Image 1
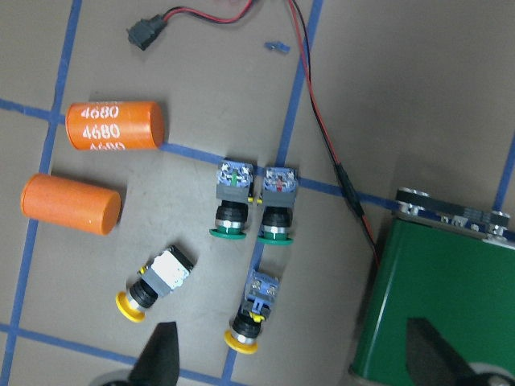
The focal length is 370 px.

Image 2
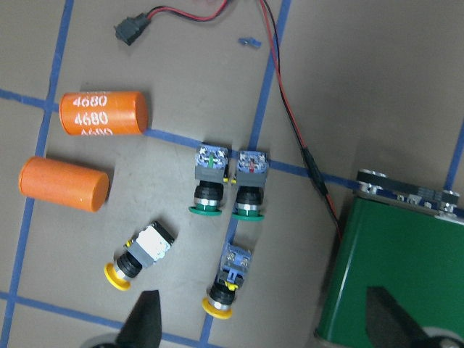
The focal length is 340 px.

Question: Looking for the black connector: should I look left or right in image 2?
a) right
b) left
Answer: b

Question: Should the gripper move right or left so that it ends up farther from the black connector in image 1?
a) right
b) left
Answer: a

